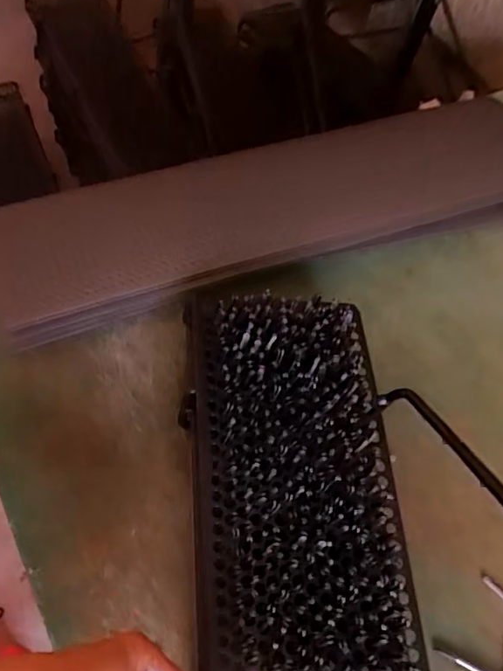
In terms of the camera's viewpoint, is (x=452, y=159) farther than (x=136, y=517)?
Yes

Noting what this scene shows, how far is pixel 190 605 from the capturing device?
0.384 m

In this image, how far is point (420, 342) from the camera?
1.912 feet

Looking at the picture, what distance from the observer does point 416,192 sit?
0.662 metres

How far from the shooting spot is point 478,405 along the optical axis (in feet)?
1.828

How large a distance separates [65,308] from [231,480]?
224 mm

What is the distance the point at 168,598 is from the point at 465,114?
69.5 cm

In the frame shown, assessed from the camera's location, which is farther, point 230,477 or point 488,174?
point 488,174

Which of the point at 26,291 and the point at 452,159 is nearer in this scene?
the point at 26,291

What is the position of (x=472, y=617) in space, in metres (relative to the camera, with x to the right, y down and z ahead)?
(0.173, 0.225, 0.432)

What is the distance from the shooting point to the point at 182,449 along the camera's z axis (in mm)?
465

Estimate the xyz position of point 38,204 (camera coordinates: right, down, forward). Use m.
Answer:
(-0.211, -0.123, 0.548)

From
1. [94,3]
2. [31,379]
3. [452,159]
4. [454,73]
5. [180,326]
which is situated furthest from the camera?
[454,73]

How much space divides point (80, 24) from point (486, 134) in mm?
812

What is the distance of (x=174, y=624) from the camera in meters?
0.377

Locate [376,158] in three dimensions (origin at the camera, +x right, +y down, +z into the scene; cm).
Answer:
(12.8, -18.1, 67.4)

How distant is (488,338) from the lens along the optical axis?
0.602 metres

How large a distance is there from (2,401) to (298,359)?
255mm

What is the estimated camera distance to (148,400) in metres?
0.489

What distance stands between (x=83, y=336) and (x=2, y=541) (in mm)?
629

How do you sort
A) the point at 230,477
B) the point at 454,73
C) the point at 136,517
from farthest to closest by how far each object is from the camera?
1. the point at 454,73
2. the point at 136,517
3. the point at 230,477

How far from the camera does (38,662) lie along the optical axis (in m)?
0.234

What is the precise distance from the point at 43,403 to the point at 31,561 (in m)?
0.140
